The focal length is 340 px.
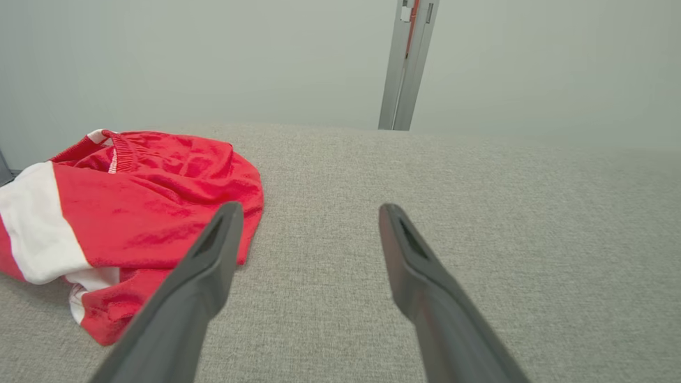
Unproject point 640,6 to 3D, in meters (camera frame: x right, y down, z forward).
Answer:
(0.562, -0.347, 0.673)

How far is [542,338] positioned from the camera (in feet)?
0.704

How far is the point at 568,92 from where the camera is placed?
76.1 cm

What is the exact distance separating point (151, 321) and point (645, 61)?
97.6 cm

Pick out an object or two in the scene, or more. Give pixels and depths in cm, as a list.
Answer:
- shorts [132,193]: 23.5 cm

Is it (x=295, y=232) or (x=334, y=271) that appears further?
(x=295, y=232)

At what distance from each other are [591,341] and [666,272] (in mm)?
111

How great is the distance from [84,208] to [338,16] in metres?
0.601

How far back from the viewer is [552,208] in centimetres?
32.4

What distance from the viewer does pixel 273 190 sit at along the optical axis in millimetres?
311

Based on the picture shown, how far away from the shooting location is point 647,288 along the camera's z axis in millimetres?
255

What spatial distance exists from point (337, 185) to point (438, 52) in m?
0.510

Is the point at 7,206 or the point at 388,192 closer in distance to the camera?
the point at 7,206

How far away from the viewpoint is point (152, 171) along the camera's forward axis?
0.852ft

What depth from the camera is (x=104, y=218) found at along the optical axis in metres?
0.202

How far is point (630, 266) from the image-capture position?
0.271 m

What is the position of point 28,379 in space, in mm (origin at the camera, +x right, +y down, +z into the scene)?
(-169, 103, 158)

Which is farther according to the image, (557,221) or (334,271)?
(557,221)
